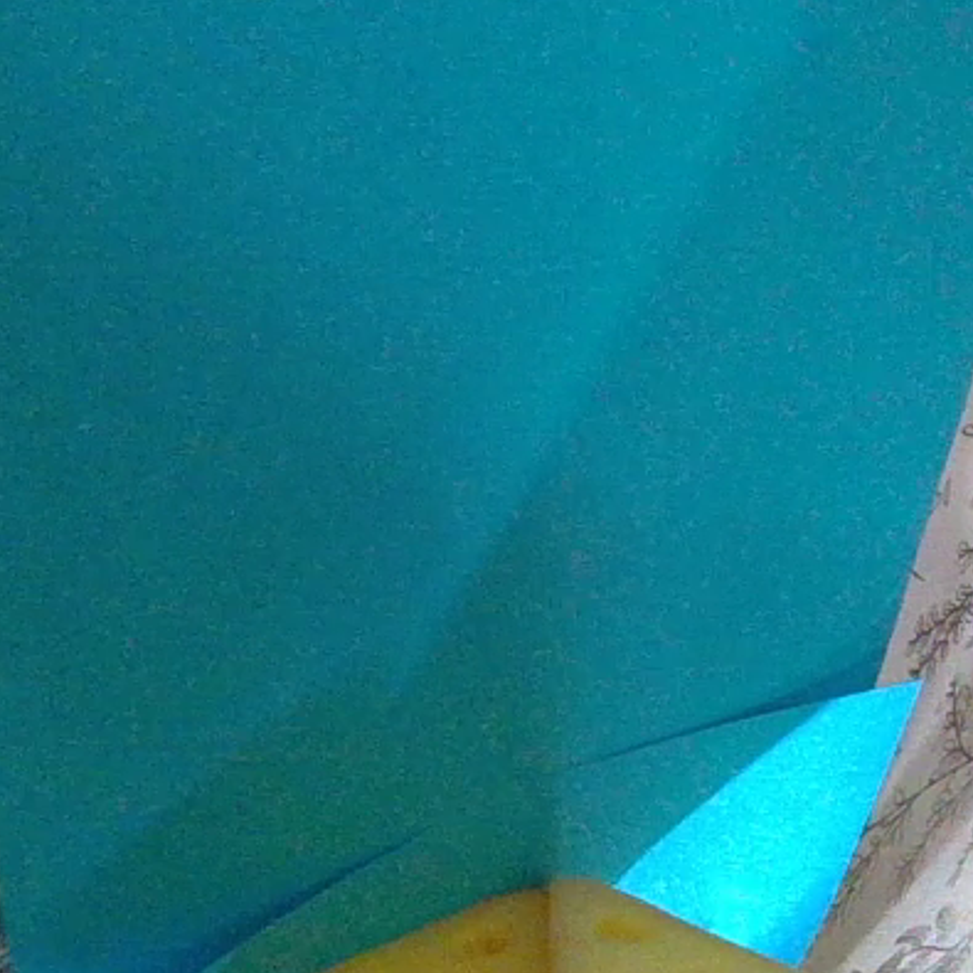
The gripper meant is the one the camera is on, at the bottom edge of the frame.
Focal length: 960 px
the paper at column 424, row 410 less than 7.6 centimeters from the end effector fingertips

Yes.

